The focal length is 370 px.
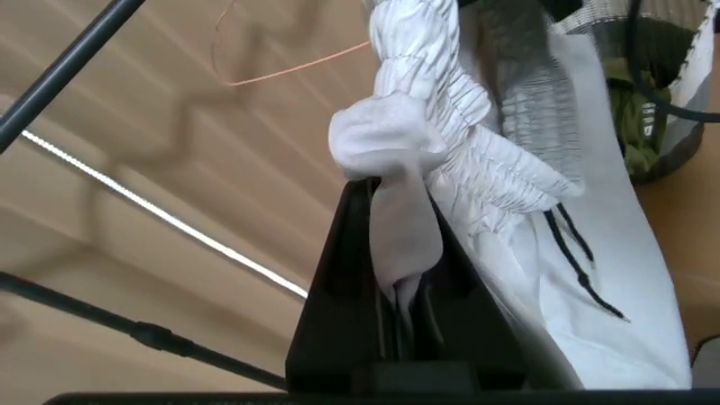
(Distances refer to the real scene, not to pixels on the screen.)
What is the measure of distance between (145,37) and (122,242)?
1.217 feet

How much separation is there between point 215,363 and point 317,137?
0.509 metres

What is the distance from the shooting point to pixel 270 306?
923mm

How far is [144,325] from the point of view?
1.782ft

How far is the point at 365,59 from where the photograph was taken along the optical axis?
890 mm

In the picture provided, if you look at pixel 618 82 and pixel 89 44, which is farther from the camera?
pixel 618 82

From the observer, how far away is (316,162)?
876 millimetres

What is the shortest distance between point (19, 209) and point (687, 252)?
4.713 feet

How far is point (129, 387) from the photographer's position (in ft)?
2.477

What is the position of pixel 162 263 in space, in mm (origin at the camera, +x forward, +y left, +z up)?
(756, 391, -124)

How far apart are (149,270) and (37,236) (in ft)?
0.634

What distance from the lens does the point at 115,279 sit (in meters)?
0.706

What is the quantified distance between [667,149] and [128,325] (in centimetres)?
122.9

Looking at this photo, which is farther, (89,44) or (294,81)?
(294,81)

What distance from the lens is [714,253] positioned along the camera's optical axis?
0.895m

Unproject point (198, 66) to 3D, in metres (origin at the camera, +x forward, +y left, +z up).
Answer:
(0.669, 0.281, 0.247)

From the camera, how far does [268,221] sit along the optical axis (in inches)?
32.52

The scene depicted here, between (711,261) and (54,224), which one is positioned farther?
(711,261)

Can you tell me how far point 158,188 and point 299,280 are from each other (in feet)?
1.276

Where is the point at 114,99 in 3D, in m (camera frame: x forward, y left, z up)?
(0.600, 0.389, 0.169)

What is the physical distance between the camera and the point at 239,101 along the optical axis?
0.729 metres

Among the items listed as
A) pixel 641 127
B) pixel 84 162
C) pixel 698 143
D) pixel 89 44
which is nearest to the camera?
pixel 89 44

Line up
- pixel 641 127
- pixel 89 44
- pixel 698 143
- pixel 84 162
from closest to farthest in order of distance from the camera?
pixel 89 44
pixel 84 162
pixel 641 127
pixel 698 143
